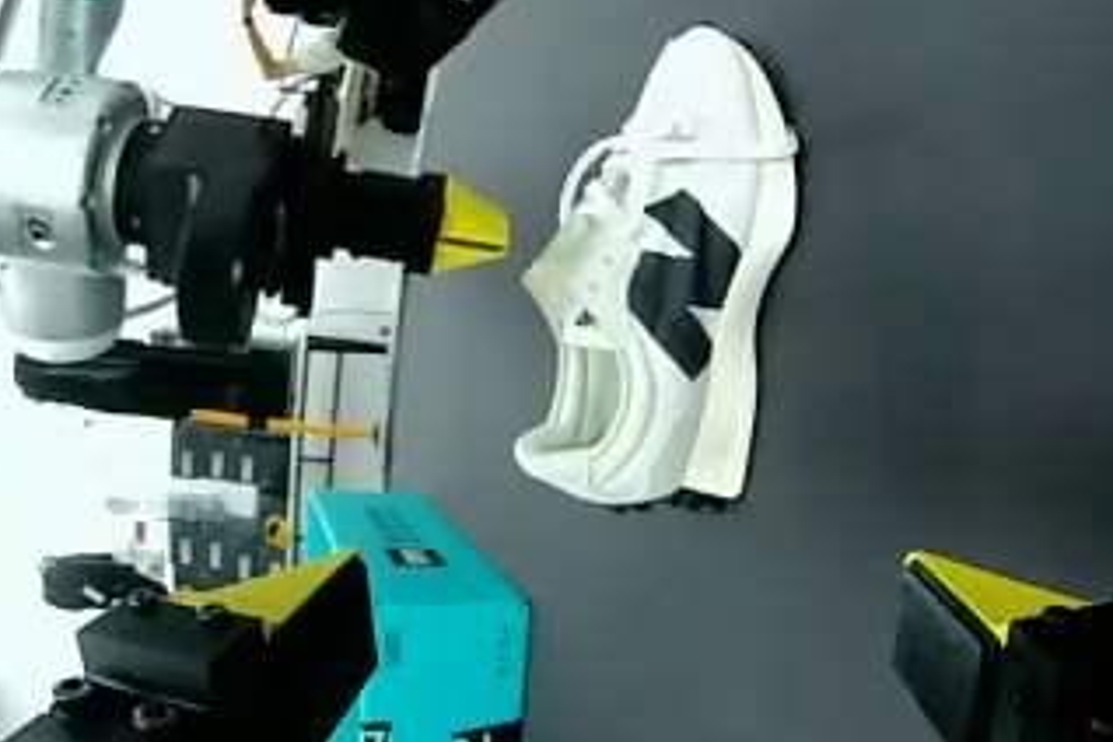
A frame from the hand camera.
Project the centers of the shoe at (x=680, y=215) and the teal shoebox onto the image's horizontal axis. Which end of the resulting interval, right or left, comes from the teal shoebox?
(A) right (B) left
(B) left
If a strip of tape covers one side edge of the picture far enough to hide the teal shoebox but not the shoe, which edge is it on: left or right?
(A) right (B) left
(B) left
